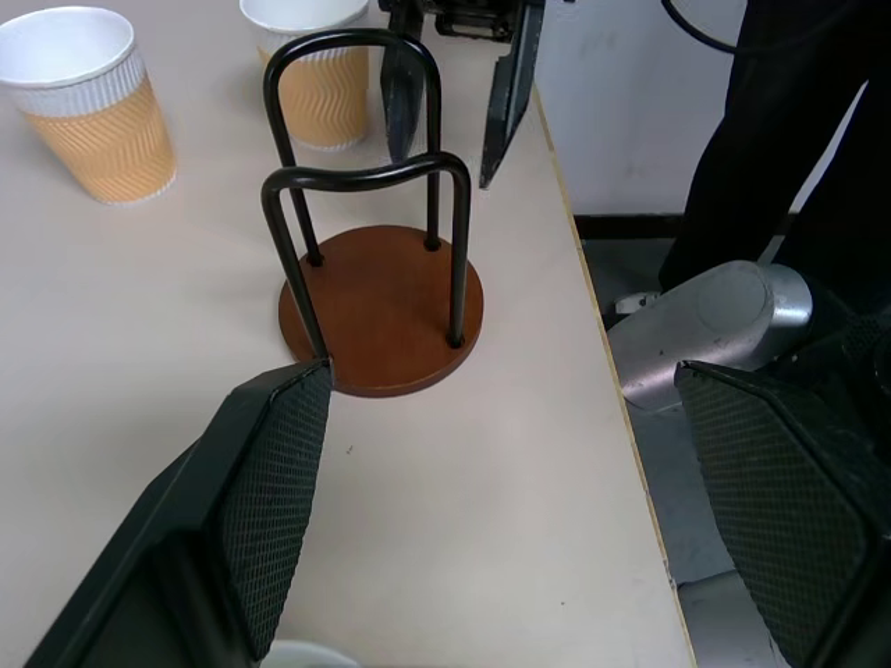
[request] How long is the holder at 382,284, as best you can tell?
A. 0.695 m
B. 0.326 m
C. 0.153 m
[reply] C
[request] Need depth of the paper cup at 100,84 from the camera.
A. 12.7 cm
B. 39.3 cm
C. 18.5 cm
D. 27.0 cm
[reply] D
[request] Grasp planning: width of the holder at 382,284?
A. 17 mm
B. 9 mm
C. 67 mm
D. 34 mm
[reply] C
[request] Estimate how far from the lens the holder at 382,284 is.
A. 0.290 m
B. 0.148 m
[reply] A
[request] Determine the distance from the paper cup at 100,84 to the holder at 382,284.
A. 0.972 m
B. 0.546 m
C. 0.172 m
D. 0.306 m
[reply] C
